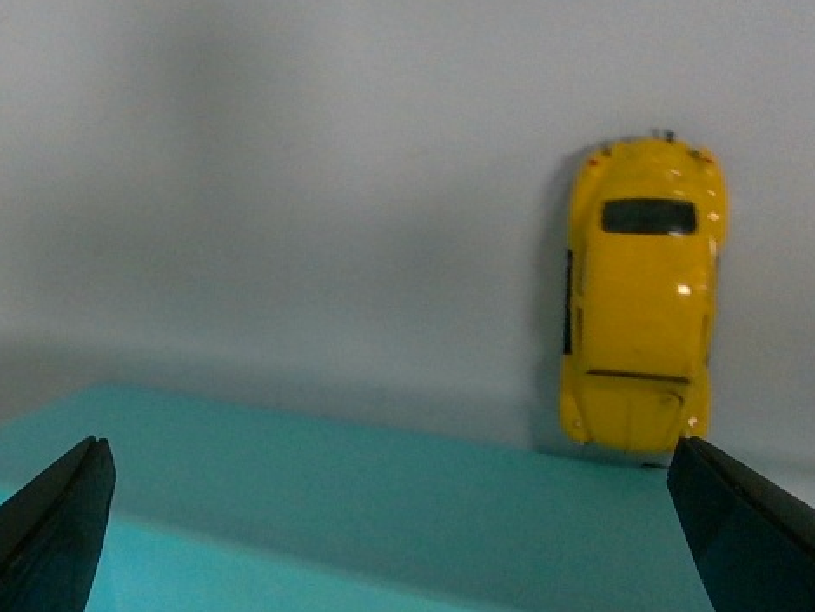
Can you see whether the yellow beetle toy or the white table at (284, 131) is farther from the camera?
The white table.
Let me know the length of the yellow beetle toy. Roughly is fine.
Approx. 100mm.
